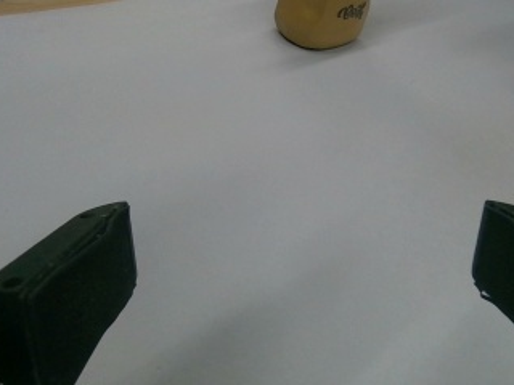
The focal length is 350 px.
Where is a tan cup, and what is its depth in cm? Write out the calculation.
Pixel: (320, 24)
Edge pixels: (277, 24), (362, 24)
Size in pixels = 362 - 277 = 85 px
Actual size: about 7.6 cm
Distance = focal length * actual size / size in pixels = 350 * 7.6 / 85 = 31.3 cm
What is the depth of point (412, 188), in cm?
20.3
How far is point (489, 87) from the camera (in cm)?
29.8
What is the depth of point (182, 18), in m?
0.331
